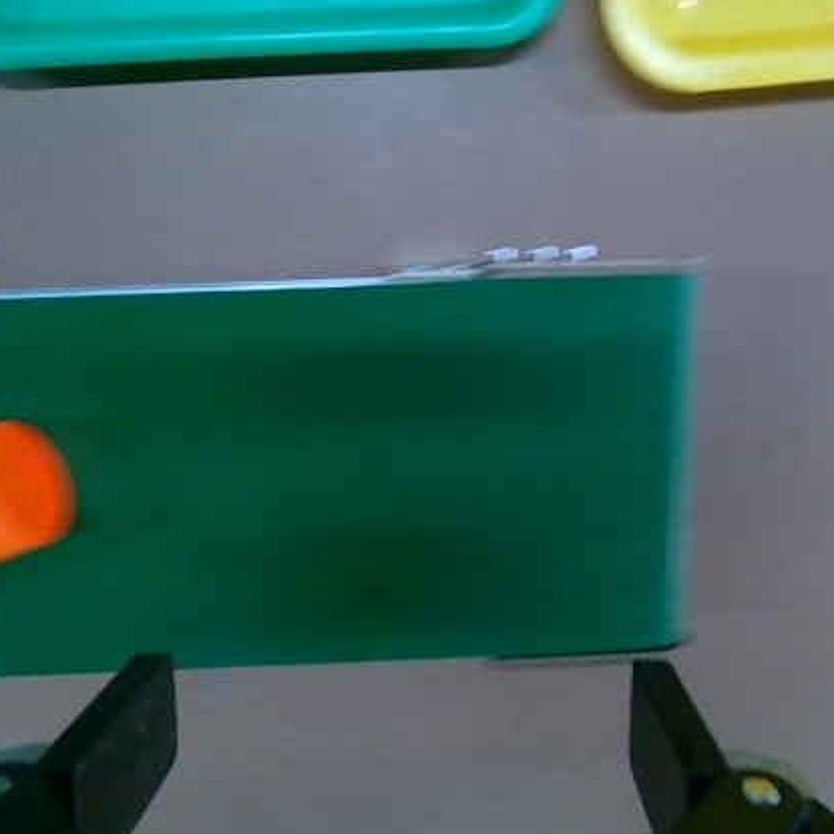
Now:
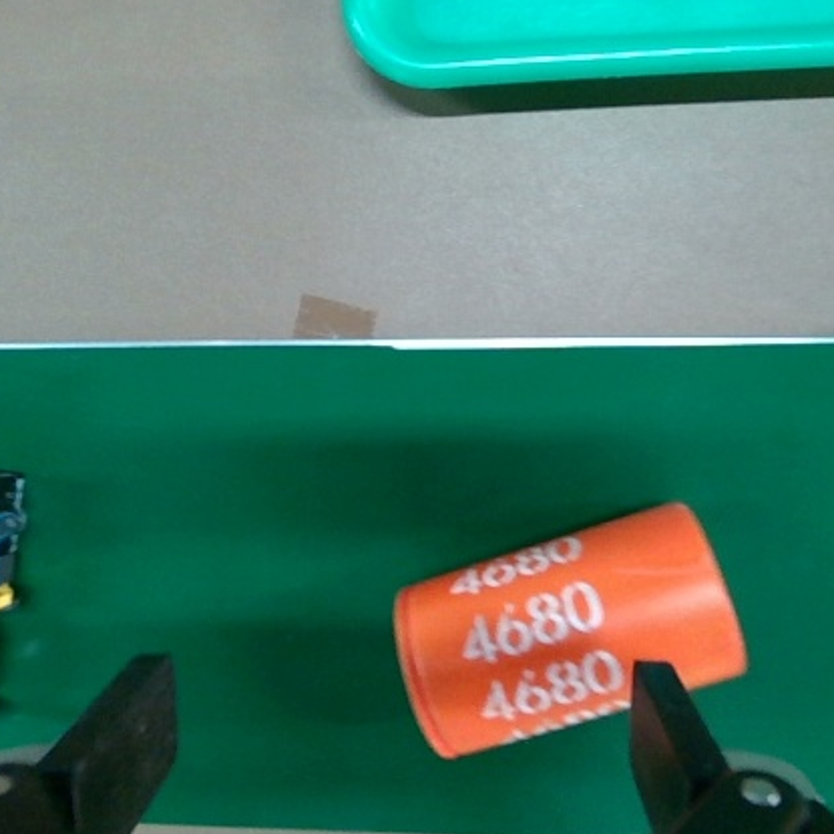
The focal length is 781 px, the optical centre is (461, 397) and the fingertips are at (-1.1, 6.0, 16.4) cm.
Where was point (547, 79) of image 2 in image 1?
[92, 63]
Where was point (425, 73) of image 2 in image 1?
out of view
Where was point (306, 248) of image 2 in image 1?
out of view
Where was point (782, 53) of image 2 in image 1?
[285, 42]
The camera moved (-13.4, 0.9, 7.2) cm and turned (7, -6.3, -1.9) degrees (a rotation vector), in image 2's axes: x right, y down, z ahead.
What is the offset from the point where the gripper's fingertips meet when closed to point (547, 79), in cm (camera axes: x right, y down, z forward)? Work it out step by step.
In image 1: (92, 63)
Lens distortion: small
Without the rotation = (92, 63) rotated by (-7, 6.3, 1.9) degrees = (214, 173)
Parallax in x = 214 - 547 = -333 px
Pixels from centre = 214 - 461 = -247 px
Depth = (focal length * move right - pixels from centre * move ahead) / parallax = (781 * (-13.4) - (-247) * 7.2) / (-333) = (-10465.4 - (-1778.4)) / (-333) = -8687 / (-333) = 26.1 cm
Right of the camera = (x - centre x) * depth / focal length = (547 - 461) * 26.1 / 781 = 2.9 cm
Down from the camera = (y - centre y) * depth / focal length = (79 - 397) * 26.1 / 781 = -10.6 cm
Offset = (right, down, depth) - fingertips = (2.9, -10.6, 26.1) - (-1.1, 6.0, 16.4) = (4.0, -16.6, 9.7) cm
Would the fingertips close on that exact spot? no
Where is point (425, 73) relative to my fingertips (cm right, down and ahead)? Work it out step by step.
In image 1: out of view, so can't triangulate
Depth ~ 25.8 cm
Right of the camera = (x - centre x) * depth / focal length = (425 - 461) * 25.8 / 781 = -1.2 cm
Down from the camera = (y - centre y) * depth / focal length = (73 - 397) * 25.8 / 781 = -10.7 cm
Offset = (right, down, depth) - fingertips = (-1.2, -10.7, 25.8) - (-1.1, 6.0, 16.4) = (-0.1, -16.7, 9.4) cm
Would the fingertips close on that exact spot? no
